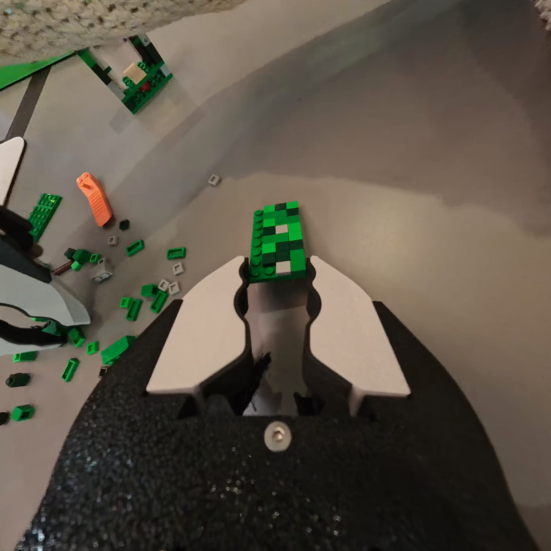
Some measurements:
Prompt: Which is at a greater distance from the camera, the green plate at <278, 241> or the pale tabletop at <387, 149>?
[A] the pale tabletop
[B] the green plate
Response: A

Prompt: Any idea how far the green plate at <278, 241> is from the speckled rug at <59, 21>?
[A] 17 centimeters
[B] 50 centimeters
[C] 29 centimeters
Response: A

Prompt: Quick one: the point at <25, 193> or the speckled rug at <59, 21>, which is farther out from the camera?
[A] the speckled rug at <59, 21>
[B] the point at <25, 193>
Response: B

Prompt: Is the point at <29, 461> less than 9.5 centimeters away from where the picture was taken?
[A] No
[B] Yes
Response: A

